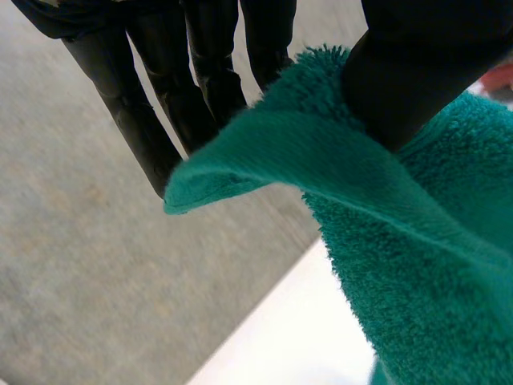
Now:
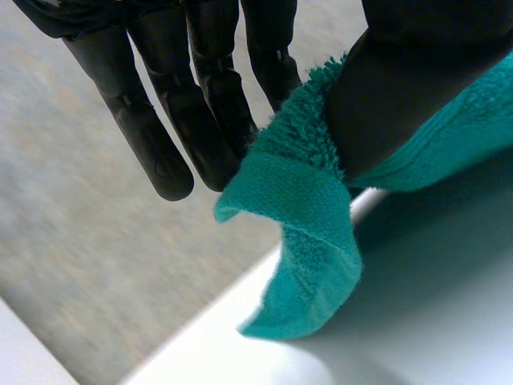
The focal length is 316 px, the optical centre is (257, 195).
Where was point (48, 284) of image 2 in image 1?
[59, 370]
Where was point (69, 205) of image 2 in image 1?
[71, 297]
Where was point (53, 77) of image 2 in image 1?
[45, 181]
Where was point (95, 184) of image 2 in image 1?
[94, 275]
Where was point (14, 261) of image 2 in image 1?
[24, 356]
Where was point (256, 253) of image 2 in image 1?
[240, 313]
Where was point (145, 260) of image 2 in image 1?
[145, 335]
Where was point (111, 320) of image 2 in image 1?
out of view
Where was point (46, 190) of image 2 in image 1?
[48, 287]
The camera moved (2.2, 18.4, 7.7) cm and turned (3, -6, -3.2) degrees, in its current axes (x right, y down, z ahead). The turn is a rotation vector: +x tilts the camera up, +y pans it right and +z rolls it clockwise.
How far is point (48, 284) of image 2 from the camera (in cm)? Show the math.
Same point in image 1: (59, 370)
Lens distortion: small
Without the rotation = (59, 370) rotated by (-3, 6, 3.2) degrees = (88, 371)
Parallax in y = 371 - 284 = 87 px
Pixels from centre = 371 - 195 = 176 px
Depth = (focal length * move down - pixels from centre * move ahead) / parallax = (316 * 18.4 - 176 * 7.7) / 87 = (5814.4 - 1355.2) / 87 = 4459.2 / 87 = 51.3 cm
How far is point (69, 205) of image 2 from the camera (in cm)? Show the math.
Same point in image 1: (71, 297)
Lens distortion: small
Without the rotation = (71, 297) rotated by (-3, 6, 3.2) degrees = (105, 300)
Parallax in y = 300 - 205 = 95 px
Pixels from centre = 300 - 195 = 105 px
Depth = (focal length * move down - pixels from centre * move ahead) / parallax = (316 * 18.4 - 105 * 7.7) / 95 = (5814.4 - 808.5) / 95 = 5005.9 / 95 = 52.7 cm
